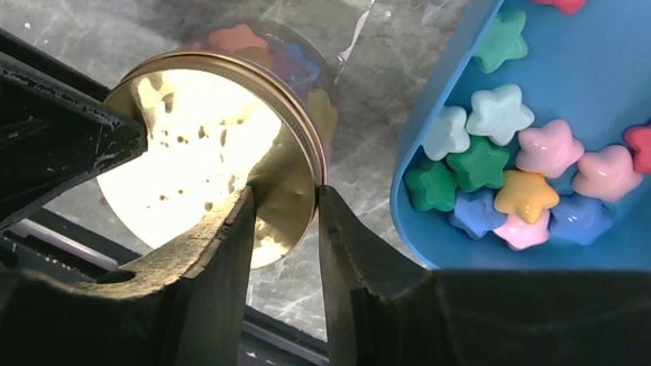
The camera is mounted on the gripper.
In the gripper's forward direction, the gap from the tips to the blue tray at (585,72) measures 4.3cm.
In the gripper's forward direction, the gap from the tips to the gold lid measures 1.1cm.
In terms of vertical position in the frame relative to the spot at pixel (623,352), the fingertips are further up.
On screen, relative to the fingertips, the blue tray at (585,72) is higher.
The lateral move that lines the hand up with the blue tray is 11.1cm to the right.
